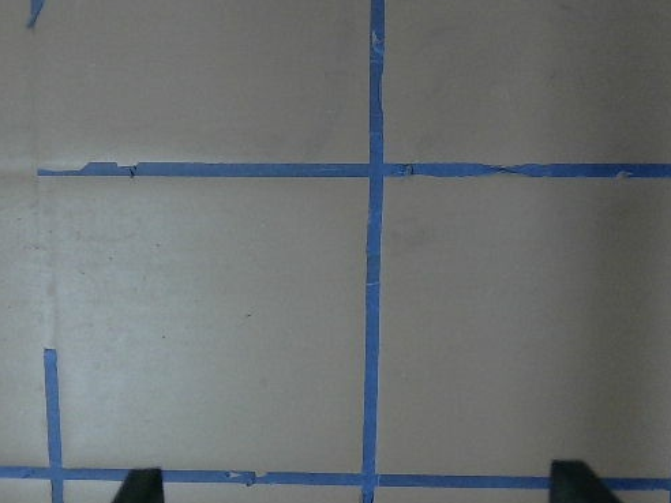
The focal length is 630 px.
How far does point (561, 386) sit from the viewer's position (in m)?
0.49

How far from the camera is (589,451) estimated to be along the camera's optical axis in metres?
0.50

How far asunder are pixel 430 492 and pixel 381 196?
0.785ft

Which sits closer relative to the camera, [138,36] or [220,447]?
[138,36]

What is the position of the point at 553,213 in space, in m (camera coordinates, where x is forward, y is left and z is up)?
(0.473, -0.159, 0.028)

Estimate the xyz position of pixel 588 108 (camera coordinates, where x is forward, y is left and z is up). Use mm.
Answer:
(460, -180, 102)

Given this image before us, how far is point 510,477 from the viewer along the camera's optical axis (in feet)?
1.66

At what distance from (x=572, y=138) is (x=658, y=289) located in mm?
132

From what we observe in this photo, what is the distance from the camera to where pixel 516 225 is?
18.65 inches

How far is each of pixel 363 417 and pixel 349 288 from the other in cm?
10.4

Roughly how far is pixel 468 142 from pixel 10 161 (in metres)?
0.34

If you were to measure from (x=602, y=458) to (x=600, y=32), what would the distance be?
0.32 m

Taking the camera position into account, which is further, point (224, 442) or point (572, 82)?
point (224, 442)

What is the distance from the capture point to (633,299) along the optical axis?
1.591ft

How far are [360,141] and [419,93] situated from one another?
5.3cm

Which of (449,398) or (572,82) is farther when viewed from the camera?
(449,398)

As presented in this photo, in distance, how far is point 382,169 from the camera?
0.47m

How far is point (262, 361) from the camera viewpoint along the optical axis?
0.49 m

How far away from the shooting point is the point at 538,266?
0.48 metres

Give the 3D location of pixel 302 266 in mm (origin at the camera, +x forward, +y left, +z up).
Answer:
(476, 25, -11)

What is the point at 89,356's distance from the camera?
1.586 ft
